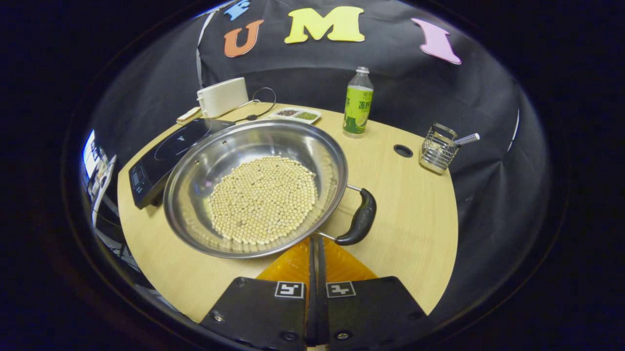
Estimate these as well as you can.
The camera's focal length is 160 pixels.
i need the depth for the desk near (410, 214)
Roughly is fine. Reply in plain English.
It's roughly 21 centimeters from the lens.

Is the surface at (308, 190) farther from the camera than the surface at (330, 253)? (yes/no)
Yes.

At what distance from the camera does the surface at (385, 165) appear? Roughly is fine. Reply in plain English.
Around 30 centimeters.

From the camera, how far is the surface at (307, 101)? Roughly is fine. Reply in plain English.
Roughly 61 centimeters from the viewpoint.

